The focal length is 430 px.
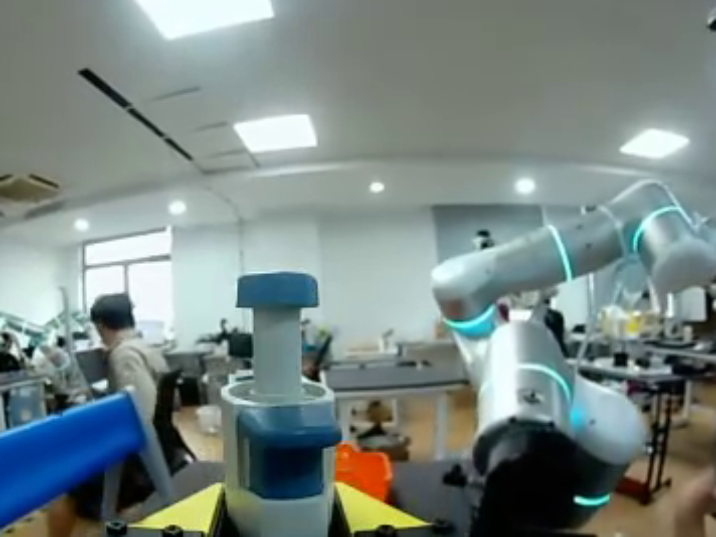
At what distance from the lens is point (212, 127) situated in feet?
10.448

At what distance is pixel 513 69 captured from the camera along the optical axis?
8.589 ft

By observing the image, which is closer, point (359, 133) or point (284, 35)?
point (284, 35)

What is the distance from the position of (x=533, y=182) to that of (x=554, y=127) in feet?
4.504

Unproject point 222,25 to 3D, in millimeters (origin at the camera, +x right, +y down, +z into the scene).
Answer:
(-621, -1284, 1872)

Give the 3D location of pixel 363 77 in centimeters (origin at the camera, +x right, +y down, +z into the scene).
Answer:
(8.1, -131.1, 273.5)

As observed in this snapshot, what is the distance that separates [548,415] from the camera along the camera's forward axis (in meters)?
0.322

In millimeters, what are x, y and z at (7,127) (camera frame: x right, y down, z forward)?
(-2438, -1161, 2211)

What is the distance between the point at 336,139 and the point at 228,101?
1.182 m

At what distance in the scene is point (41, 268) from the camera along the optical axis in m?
4.875

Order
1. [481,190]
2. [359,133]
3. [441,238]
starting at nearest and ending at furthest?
1. [359,133]
2. [481,190]
3. [441,238]

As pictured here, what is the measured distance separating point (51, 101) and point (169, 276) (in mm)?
3625

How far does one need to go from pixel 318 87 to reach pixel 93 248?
4565mm

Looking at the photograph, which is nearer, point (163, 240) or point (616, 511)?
point (616, 511)

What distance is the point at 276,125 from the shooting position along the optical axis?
3.244 metres

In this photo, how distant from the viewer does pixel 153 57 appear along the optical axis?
2.083 meters

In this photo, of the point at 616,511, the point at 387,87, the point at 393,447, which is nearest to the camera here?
the point at 616,511

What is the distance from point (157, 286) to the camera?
5452 mm

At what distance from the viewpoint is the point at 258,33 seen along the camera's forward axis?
2105mm

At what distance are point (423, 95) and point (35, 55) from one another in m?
2.605

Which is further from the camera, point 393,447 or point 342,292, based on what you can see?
point 342,292

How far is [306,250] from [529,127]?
3248mm

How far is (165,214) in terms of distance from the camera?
4.995 metres
